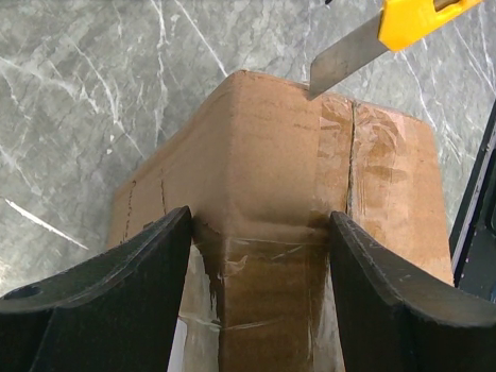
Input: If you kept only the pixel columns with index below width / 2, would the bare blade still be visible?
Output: No
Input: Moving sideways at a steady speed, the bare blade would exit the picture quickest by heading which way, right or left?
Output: Right
